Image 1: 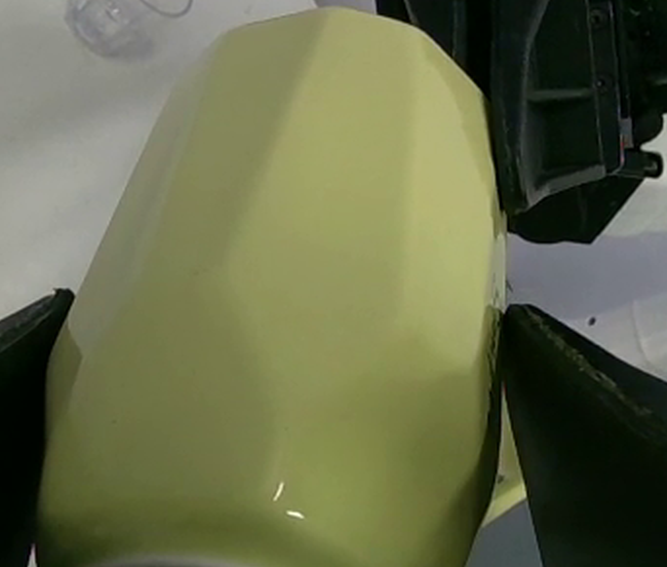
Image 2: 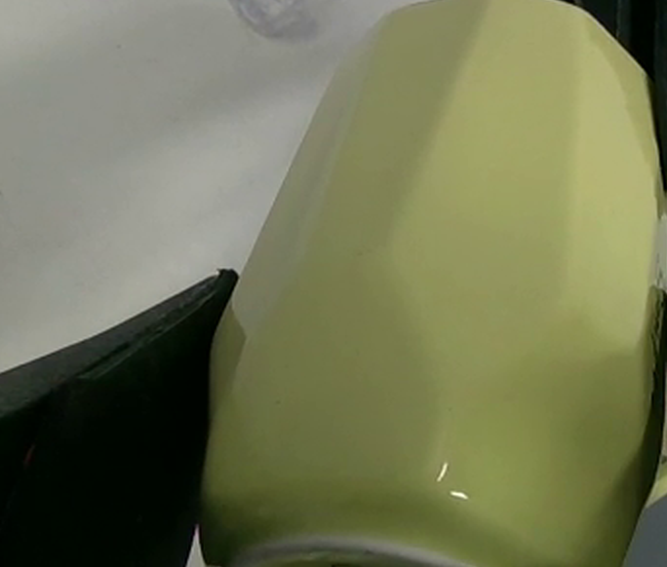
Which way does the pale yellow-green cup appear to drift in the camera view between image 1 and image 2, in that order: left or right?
right

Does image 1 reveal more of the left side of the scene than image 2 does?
no

